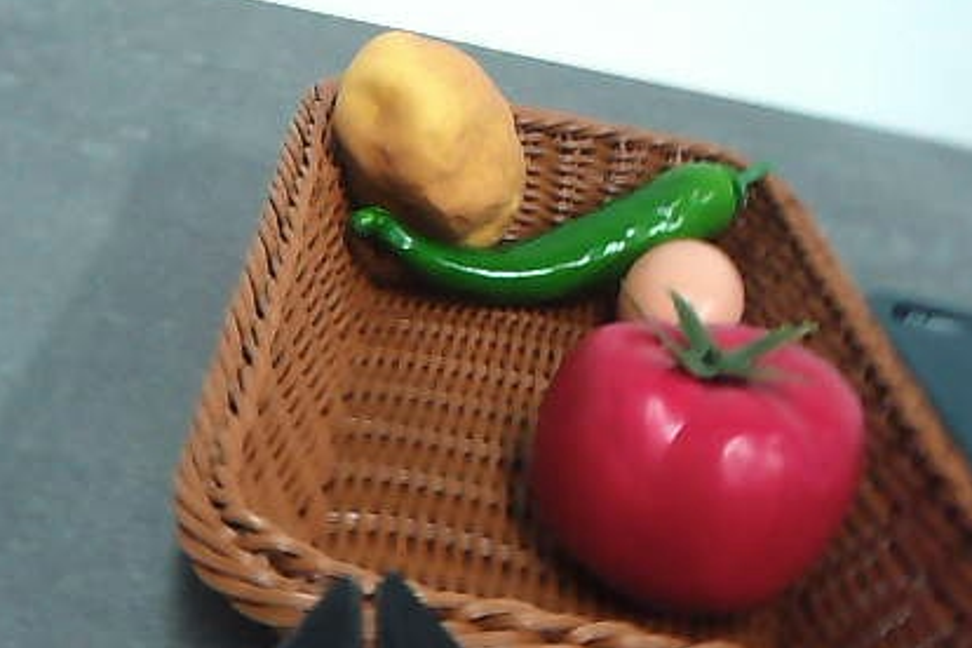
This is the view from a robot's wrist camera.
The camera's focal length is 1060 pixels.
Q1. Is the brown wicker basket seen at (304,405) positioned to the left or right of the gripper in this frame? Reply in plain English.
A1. Hmm, left.

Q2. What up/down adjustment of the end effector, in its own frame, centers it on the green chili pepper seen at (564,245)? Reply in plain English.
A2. For the arm to point straight at the green chili pepper seen at (564,245), its up/down shift in gripper coordinates is 3.2 cm down.

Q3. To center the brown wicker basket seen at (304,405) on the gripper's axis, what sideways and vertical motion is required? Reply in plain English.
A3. The gripper should go 2.0 cm to the left and 4.7 cm down.

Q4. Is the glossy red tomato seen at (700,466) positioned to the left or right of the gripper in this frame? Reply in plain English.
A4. Hmm, right.

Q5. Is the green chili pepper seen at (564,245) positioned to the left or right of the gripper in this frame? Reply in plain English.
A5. Hmm, right.

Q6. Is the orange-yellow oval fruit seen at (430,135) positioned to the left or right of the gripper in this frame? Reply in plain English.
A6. Hmm, right.

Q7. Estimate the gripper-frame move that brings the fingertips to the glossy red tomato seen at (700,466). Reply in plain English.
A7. The fingertips will meet the glossy red tomato seen at (700,466) after a gripper-frame move of 7.6 cm to the right, 4.2 cm down and 11.9 cm forward.

